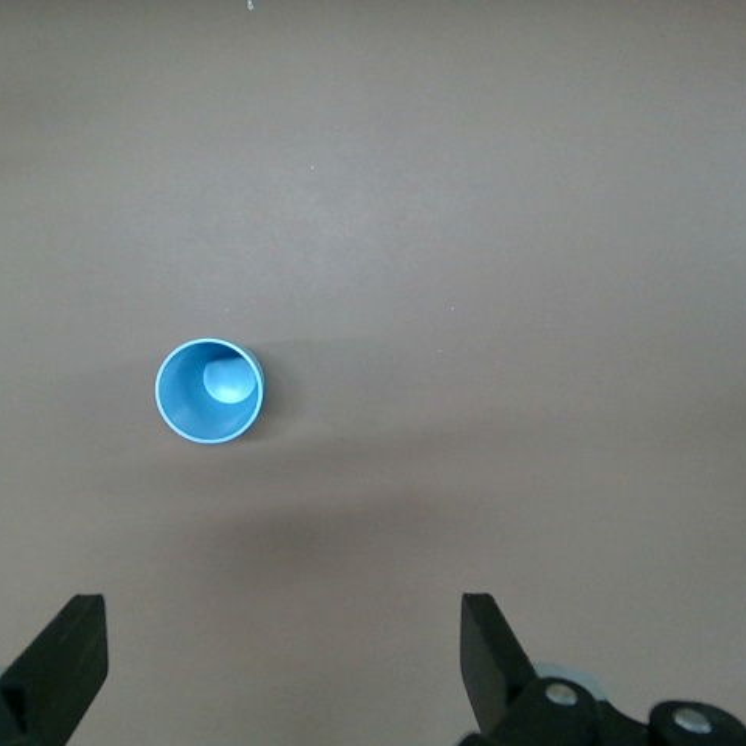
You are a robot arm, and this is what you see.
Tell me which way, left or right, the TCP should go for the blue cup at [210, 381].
left
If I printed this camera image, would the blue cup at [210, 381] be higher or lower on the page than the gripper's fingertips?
higher
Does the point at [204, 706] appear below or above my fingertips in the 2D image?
below
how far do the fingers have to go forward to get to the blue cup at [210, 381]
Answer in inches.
15.4 in
